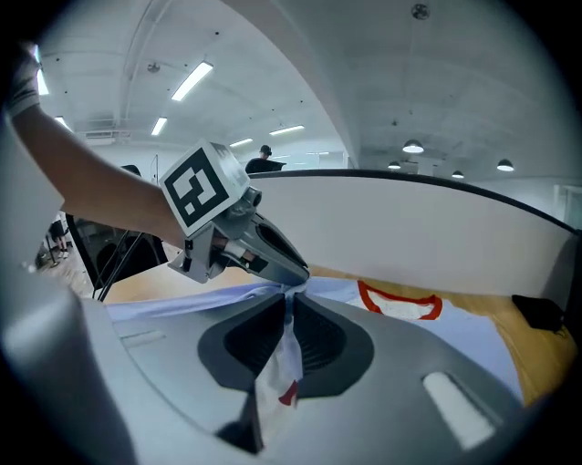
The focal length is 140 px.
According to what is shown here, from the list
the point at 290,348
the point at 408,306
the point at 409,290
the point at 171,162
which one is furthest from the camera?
the point at 171,162

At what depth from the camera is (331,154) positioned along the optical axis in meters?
4.455

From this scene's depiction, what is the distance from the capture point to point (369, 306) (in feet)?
0.708

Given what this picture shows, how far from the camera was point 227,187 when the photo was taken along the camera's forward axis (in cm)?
11.7

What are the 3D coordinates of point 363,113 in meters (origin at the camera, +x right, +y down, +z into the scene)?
(2.116, -3.428, 2.946)

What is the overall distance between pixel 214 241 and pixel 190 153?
0.094 metres

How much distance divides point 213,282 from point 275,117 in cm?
570.3

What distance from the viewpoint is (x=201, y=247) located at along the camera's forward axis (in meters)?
0.133

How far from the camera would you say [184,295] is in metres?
0.226

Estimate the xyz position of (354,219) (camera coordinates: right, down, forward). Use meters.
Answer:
(0.140, -0.029, 0.290)

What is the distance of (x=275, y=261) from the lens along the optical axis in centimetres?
15.5

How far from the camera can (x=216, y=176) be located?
4.47 inches

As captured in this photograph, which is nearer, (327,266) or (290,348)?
(290,348)

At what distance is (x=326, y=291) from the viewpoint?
261mm

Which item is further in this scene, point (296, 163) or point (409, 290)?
point (296, 163)

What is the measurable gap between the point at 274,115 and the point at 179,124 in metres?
3.594

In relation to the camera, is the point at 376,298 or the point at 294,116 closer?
the point at 376,298

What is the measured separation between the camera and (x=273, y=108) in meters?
3.553

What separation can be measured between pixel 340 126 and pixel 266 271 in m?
2.920

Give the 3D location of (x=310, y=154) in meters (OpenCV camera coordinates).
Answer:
(0.744, -2.933, 4.740)

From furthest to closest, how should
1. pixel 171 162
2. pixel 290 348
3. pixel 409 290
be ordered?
pixel 171 162
pixel 409 290
pixel 290 348

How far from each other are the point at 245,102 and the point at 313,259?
5032 millimetres

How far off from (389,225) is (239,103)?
5134 mm
